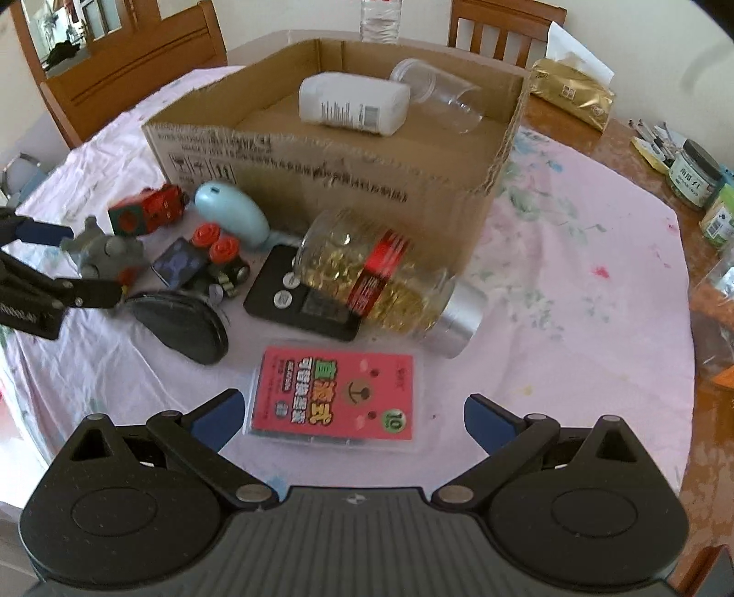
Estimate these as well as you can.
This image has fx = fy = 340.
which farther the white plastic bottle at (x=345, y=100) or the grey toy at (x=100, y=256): white plastic bottle
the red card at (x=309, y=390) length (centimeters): 7.7
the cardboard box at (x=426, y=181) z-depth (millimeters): 142
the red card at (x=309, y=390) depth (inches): 6.5
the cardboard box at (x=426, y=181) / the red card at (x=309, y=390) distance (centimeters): 11.3
